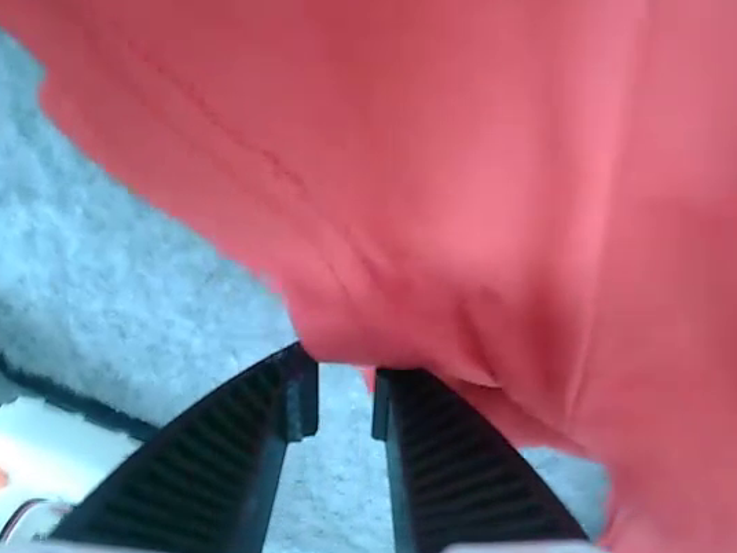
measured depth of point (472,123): 9.8 centimeters
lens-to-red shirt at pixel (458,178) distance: 10.4 centimeters
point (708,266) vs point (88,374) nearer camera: point (708,266)
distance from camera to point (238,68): 9.9 centimeters
